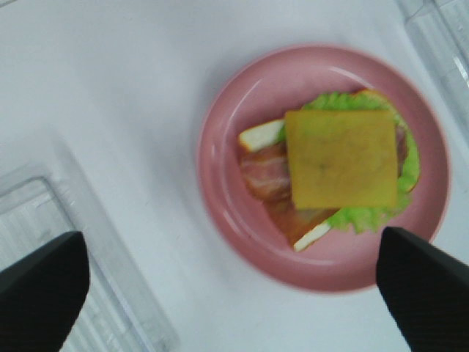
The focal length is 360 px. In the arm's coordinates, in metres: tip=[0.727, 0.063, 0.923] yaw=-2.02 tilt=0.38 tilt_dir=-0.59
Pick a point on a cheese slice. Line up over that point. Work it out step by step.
Cheese slice: pixel (342, 157)
Going straight down, the gripper lands at: (216, 201)
Gap right in the image ≈ 0.098 m
Gap up in the image ≈ 0.037 m
Image right, in the arm's axes = (cos(yaw), sin(yaw)) = (cos(-2.02), sin(-2.02)) = (-0.434, -0.901)
Image up, in the arm's axes = (-sin(yaw), cos(yaw)) = (0.901, -0.434)
Move = gap right × image right + gap up × image up = 0.098 × (-0.434, -0.901) + 0.037 × (0.901, -0.434) = (-0.009, -0.104) m
Goal = tip + move = (0.727, 0.063) + (-0.009, -0.104) = (0.718, -0.041) m
Distance to move = √((-0.009)² + (-0.104)²) = 0.104 m
Lined up before moving (within 0.02 m)? 0.104 ≥ 0.02, so no
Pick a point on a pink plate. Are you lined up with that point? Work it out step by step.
Pink plate: pixel (289, 77)
Going straight down, the gripper lands at: (216, 201)
Gap right in the image ≈ 0.061 m
Gap up in the image ≈ 0.106 m
Image right, in the arm's axes = (cos(yaw), sin(yaw)) = (cos(-2.02), sin(-2.02)) = (-0.434, -0.901)
Image up, in the arm's axes = (-sin(yaw), cos(yaw)) = (0.901, -0.434)
Move = gap right × image right + gap up × image up = 0.061 × (-0.434, -0.901) + 0.106 × (0.901, -0.434) = (0.069, -0.101) m
Goal = tip + move = (0.727, 0.063) + (0.069, -0.101) = (0.796, -0.038) m
Distance to move = √(0.069² + (-0.101)²) = 0.122 m
Lined up (within 0.02 m)? 0.122 ≥ 0.02, so no
